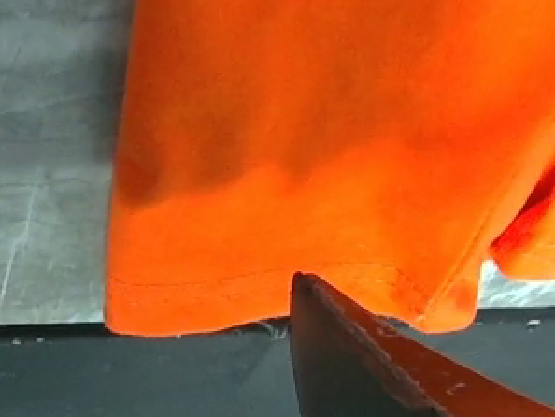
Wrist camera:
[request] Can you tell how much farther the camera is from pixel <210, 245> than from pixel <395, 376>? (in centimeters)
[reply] The distance from the camera to pixel <210, 245> minus the distance to pixel <395, 376> comes out to 7.4 cm.
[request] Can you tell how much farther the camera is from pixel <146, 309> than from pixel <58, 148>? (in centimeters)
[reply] The distance from the camera to pixel <146, 309> minus the distance to pixel <58, 148> comes out to 3.0 cm.
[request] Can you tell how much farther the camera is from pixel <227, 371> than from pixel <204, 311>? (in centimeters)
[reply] The distance from the camera to pixel <227, 371> minus the distance to pixel <204, 311> comes out to 5.3 cm.
